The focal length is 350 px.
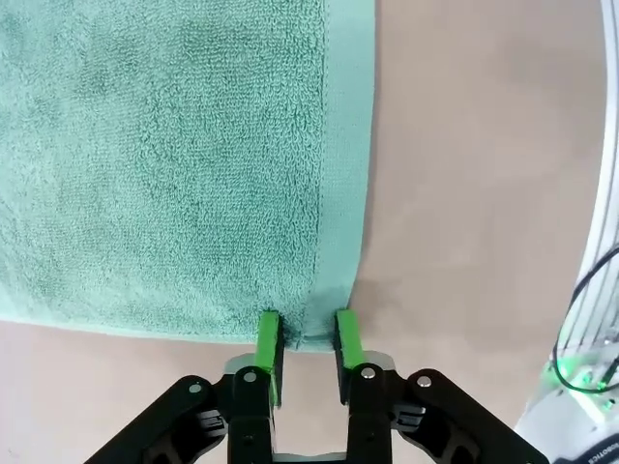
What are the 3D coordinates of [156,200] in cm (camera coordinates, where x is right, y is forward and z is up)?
(-6.3, 13.8, 1.6)

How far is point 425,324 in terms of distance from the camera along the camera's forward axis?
16.0 cm

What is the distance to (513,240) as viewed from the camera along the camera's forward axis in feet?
0.471

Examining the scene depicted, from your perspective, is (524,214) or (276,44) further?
(524,214)

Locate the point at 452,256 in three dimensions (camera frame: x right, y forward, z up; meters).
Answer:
(0.064, 0.147, -0.008)

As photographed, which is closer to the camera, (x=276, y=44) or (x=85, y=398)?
(x=276, y=44)

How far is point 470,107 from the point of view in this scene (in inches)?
4.85

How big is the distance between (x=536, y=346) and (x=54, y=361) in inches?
11.63

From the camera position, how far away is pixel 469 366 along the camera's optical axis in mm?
171

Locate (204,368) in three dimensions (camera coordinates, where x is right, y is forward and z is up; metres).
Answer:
(-0.054, 0.170, -0.067)

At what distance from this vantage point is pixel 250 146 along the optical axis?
0.130 m

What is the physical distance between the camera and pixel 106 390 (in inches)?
7.10

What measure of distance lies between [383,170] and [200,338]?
115 mm

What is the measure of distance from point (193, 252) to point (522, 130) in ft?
0.497

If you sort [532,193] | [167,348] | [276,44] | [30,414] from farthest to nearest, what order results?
[30,414]
[167,348]
[532,193]
[276,44]

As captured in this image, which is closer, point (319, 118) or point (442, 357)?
point (319, 118)

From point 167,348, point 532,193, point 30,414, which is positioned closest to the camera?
point 532,193

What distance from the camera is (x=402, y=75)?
0.120 metres

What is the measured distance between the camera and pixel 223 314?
0.157 meters

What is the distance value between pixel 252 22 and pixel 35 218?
0.139 metres

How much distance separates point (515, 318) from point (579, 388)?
0.331 metres

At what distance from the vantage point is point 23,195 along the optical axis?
0.444 ft

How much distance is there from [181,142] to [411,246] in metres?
0.104
